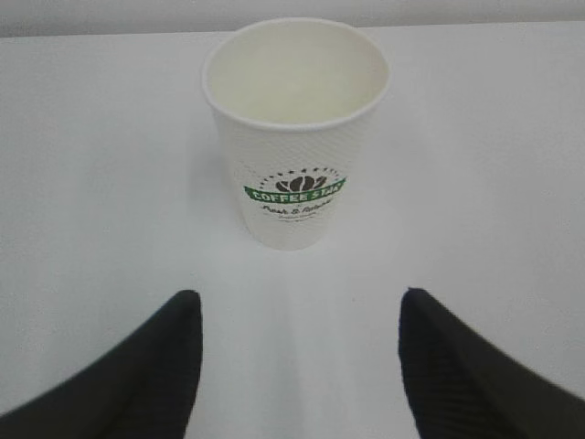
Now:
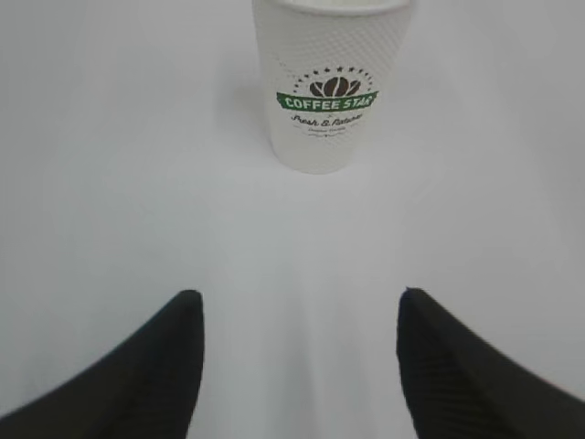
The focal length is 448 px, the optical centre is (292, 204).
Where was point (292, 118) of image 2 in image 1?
[261, 207]
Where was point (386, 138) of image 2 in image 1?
[360, 205]
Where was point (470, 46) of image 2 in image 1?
[440, 95]
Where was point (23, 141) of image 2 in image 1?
out of view
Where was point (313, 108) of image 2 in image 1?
[281, 201]
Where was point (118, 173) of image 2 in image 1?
[88, 264]
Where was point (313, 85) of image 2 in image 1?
[279, 183]
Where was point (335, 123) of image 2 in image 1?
[304, 210]
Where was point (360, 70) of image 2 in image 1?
[325, 169]
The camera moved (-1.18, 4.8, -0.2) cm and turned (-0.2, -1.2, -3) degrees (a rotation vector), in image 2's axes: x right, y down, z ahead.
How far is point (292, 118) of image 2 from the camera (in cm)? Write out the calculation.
Match in image 1: (261, 207)
Lens distortion: small
Without the rotation = (261, 207) rotated by (0.2, 1.2, 3) degrees = (270, 204)
Disparity in y = 204 - 118 = 86 px
Pixels from centre = 204 - 204 = 0 px
Depth = (focal length * move down - pixels from centre * move ahead) / disparity = (448 * 4.8 - 0 * (-0.2)) / 86 = (2150.4 - 0) / 86 = 2150.4 / 86 = 25.0 cm
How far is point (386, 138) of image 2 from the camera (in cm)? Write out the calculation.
Match in image 1: (360, 205)
Lens distortion: small
Without the rotation = (360, 205) rotated by (0.2, 1.2, 3) degrees = (370, 207)
Disparity in y = 207 - 138 = 69 px
Pixels from centre = 207 - 204 = 3 px
Depth = (focal length * move down - pixels from centre * move ahead) / disparity = (448 * 4.8 - 3 * (-0.2)) / 69 = (2150.4 - (-0.6)) / 69 = 2151 / 69 = 31.2 cm
